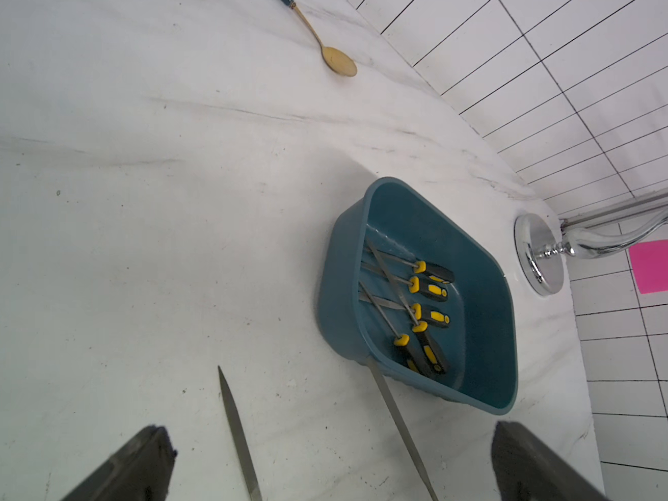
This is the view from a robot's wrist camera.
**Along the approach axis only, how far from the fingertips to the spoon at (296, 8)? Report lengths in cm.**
40.5 cm.

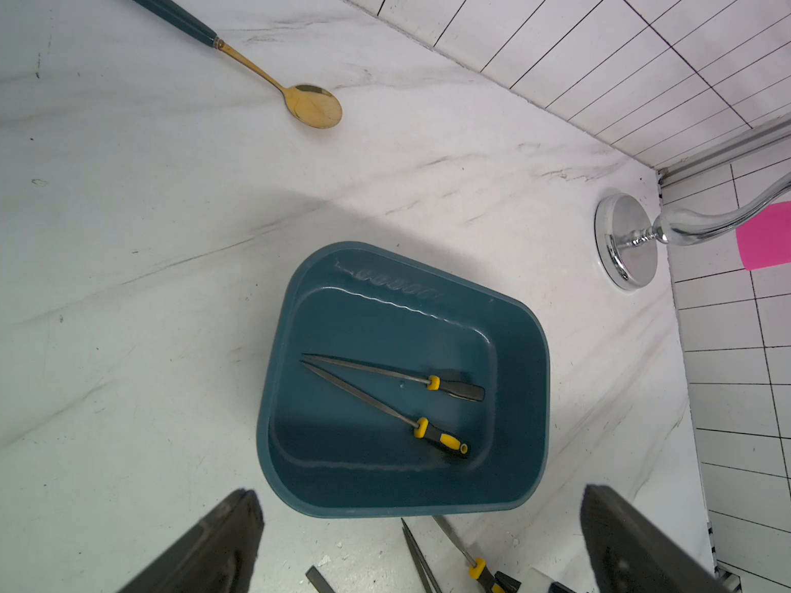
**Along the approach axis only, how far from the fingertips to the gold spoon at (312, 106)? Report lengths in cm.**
28.2 cm.

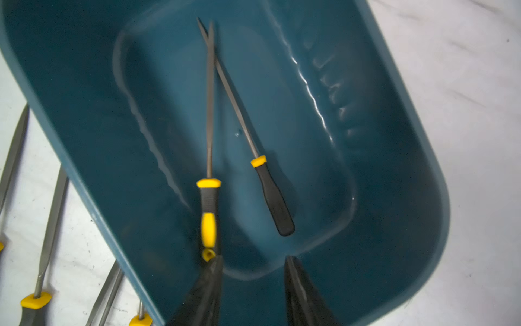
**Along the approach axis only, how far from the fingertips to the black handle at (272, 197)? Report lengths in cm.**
5.5 cm.

